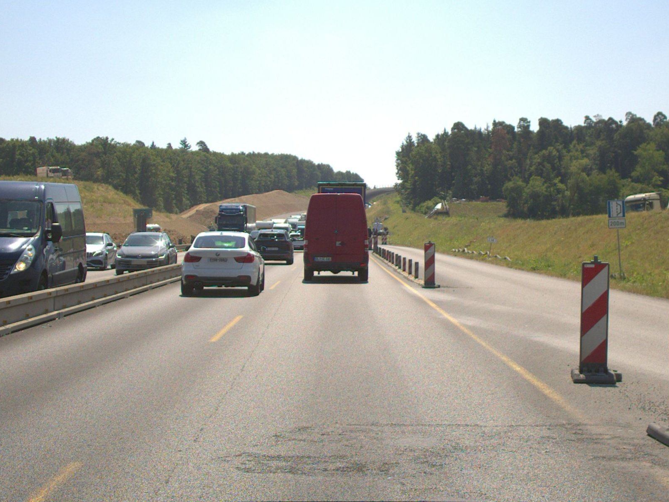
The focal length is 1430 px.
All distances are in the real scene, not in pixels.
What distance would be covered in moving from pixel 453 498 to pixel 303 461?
5.20 feet

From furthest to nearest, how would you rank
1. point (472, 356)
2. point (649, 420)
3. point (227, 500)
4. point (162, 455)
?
point (472, 356) > point (649, 420) > point (162, 455) > point (227, 500)

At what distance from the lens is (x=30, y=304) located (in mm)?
21517

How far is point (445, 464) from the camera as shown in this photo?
31.0ft

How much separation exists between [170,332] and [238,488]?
1250 centimetres

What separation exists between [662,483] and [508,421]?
9.49 feet

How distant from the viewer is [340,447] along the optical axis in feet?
33.2

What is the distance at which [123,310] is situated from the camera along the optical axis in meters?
26.4

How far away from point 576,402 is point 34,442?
5.07 m

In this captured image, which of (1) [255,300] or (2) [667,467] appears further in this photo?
(1) [255,300]

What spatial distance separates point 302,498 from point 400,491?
0.64 meters

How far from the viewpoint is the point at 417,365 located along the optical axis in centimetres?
1631

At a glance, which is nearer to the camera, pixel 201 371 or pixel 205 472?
pixel 205 472

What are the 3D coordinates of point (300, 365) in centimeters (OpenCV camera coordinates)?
(-39, 129, 1614)

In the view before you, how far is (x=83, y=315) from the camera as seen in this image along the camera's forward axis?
2486 centimetres

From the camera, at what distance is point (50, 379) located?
47.8 ft

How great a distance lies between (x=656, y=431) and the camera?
11078 mm

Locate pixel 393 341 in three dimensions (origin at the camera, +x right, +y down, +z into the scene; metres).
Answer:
(0.81, 1.24, 19.71)

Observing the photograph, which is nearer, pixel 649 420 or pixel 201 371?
pixel 649 420

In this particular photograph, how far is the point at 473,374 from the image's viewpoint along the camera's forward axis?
603 inches

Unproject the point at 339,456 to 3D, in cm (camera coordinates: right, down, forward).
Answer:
(3, 140, 985)

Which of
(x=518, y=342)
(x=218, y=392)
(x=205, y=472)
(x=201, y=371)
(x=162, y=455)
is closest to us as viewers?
(x=205, y=472)

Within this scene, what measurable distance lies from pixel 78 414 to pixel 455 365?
5733 millimetres
